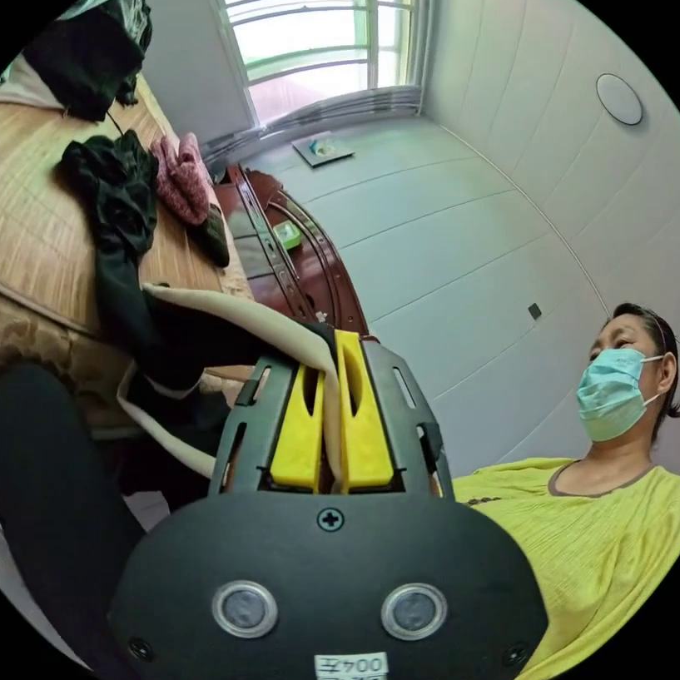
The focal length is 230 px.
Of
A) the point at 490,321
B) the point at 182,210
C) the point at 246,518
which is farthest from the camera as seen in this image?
the point at 490,321

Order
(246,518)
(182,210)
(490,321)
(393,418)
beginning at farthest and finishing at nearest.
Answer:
(490,321), (182,210), (393,418), (246,518)

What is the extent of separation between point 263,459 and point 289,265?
55.92 inches

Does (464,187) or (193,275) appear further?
(464,187)

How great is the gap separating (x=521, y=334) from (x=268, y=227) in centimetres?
198.8

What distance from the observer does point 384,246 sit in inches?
64.66

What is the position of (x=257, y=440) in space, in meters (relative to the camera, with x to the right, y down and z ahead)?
(-0.026, 0.032, 0.068)

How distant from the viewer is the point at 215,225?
0.955m

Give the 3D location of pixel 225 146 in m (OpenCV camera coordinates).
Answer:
(-1.183, -2.028, 1.762)

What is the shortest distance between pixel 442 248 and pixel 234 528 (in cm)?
193.6

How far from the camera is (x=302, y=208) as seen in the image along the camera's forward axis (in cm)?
167.5

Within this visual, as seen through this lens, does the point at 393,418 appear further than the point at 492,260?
No

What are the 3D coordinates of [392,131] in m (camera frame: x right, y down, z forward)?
(0.654, -2.478, 2.109)

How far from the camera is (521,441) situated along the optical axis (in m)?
1.267

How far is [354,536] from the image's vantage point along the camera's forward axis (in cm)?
4.3

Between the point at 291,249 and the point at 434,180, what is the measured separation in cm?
157.5

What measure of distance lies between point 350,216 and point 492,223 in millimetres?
1289

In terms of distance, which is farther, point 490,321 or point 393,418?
point 490,321

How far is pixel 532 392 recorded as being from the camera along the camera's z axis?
4.409 feet

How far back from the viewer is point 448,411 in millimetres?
1346

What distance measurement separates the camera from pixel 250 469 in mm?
61

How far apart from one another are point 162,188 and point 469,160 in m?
2.945

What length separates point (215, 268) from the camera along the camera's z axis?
3.275ft
